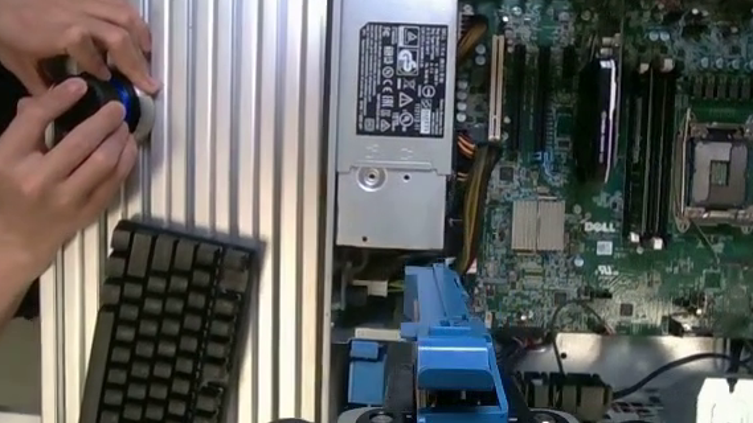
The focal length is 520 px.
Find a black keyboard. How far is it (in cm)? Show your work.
Position in the image: (175, 295)
Endpoints: (87, 374), (222, 399)
Size in pixels = √((222 − 87)² + (399 − 374)²) = 137 px
Physical size ≈ 11.9 cm
Depth = focal length × physical size ÷ size in pixels = 520 × 11.9 ÷ 137 = 45.2 cm
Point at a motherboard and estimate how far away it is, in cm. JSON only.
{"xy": [657, 120], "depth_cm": 43.8}
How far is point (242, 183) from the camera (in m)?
0.475
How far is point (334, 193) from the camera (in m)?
0.302
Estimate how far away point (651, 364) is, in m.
0.469
